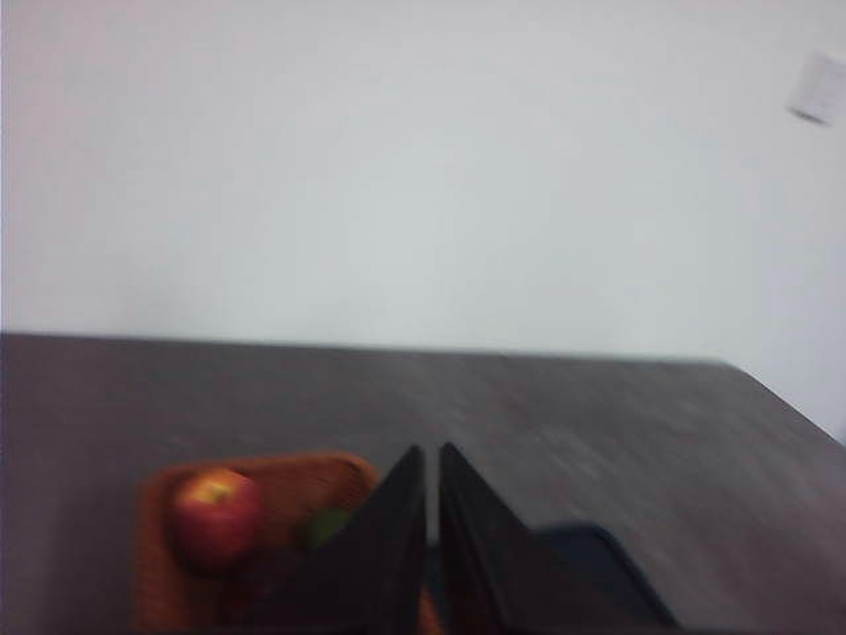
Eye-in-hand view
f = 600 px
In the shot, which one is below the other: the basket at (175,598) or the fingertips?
the basket at (175,598)
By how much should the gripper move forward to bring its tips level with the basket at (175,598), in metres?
0.229m
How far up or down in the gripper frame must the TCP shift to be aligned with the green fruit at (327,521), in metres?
0.255m down
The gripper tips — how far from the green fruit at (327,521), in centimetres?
40.0cm
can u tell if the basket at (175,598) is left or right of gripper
left
